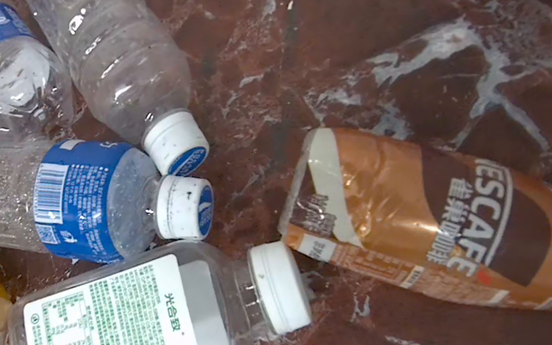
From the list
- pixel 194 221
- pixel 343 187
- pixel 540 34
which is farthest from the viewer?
pixel 540 34

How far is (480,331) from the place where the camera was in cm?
25.4

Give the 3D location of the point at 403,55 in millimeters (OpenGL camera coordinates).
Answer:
(63, 58, -297)

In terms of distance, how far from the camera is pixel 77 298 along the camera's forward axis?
235 mm

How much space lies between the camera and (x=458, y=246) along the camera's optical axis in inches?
8.35

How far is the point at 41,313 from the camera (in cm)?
23.3

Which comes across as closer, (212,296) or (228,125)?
(212,296)

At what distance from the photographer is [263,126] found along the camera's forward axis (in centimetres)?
29.4

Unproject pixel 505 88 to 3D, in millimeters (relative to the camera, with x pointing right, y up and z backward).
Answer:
(106, 37, -285)

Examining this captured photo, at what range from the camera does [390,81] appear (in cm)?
29.3

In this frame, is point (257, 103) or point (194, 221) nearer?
point (194, 221)

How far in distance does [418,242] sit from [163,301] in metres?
0.113

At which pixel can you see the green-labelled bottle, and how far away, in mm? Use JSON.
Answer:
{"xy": [124, 331], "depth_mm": 230}

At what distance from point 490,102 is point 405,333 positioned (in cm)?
11.6

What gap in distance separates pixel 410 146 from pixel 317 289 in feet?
0.275

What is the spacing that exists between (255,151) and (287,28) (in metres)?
0.074

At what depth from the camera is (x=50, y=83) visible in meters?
0.274

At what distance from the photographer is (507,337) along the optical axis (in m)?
0.253
